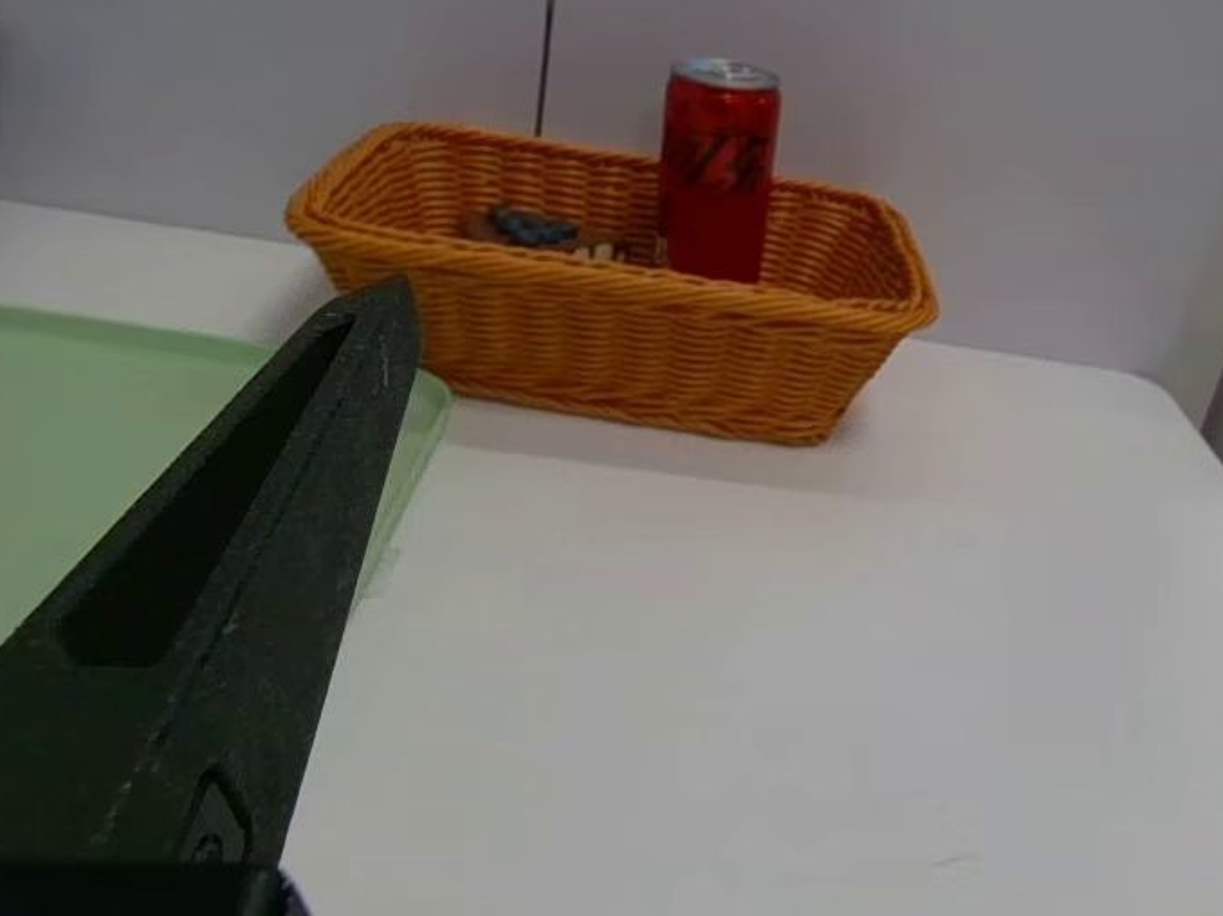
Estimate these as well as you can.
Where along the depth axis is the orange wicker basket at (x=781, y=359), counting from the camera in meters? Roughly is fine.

0.53 metres

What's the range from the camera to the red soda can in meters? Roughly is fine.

0.56 metres

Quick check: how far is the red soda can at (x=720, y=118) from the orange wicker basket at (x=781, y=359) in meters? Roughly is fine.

0.13 metres

